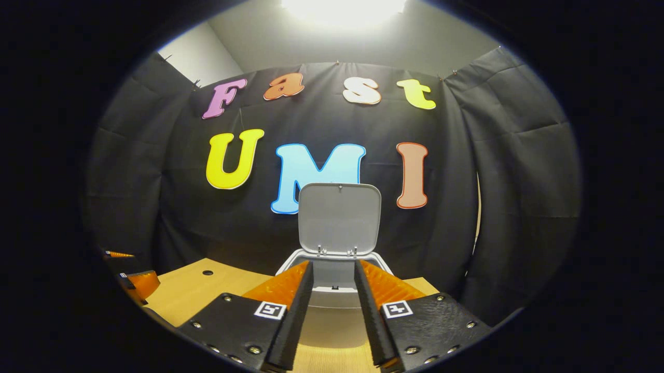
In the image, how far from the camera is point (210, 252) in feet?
1.948

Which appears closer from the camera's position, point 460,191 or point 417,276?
point 460,191

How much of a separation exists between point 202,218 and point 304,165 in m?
0.575

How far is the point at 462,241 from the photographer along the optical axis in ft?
1.793

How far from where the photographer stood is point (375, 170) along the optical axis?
59.2 cm

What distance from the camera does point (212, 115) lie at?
0.615 metres

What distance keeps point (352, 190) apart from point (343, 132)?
35.7 cm

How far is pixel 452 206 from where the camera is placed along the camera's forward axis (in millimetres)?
584

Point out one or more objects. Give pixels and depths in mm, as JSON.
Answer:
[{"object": "bin", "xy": [332, 282], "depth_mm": 390}]

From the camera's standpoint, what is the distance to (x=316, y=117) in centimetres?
62.7

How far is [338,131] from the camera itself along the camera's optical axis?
61.4 centimetres

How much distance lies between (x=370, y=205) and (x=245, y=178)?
0.501 meters

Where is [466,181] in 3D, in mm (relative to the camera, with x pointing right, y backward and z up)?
(586, -557, 54)

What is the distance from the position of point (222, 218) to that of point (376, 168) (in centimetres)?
69.3

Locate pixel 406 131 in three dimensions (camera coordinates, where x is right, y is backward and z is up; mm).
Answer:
(312, -612, 291)

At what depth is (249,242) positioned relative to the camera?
1.970 ft
